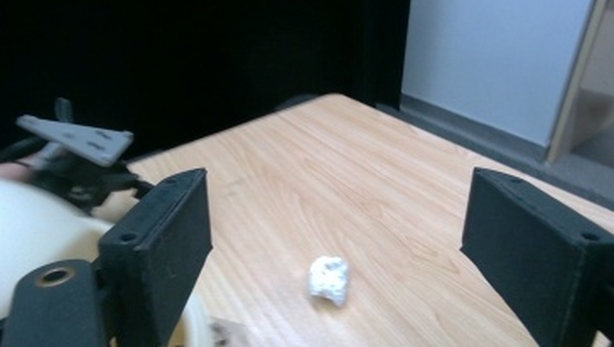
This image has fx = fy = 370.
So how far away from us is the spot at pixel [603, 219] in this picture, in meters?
0.370 meters

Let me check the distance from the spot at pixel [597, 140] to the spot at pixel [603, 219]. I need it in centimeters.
154.8 centimeters

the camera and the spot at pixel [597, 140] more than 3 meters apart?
No

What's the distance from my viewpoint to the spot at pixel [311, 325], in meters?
0.302 meters

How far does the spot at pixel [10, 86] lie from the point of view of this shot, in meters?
0.796 meters

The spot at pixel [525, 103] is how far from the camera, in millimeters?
1410 millimeters

